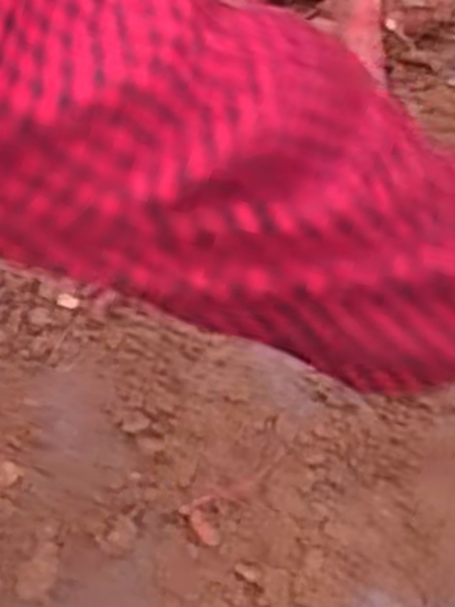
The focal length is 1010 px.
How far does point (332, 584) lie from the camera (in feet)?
1.711

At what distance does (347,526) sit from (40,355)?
19.6 centimetres

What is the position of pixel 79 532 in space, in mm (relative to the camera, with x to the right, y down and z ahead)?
(-77, 120, 537)

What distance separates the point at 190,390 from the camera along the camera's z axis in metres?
0.566

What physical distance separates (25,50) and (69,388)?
362 millimetres

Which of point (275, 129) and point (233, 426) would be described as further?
point (233, 426)

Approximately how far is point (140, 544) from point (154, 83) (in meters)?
0.333

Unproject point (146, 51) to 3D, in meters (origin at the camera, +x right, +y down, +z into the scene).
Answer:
(-0.020, -0.063, 0.250)

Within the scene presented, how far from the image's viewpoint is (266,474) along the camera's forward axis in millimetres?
541

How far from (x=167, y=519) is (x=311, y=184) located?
0.282 metres

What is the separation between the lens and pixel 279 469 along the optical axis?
54.1cm

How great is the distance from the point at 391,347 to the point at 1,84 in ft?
0.575

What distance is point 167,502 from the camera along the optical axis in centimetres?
53.9

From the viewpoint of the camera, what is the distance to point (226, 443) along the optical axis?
1.809 feet

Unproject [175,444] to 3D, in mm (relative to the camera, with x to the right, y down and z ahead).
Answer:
(-28, 76, 553)

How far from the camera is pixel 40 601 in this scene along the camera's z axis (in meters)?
0.524

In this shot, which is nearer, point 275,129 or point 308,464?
point 275,129

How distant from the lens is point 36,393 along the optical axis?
0.572 meters

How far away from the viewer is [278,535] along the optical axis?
0.527 meters

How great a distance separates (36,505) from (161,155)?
31.6 centimetres
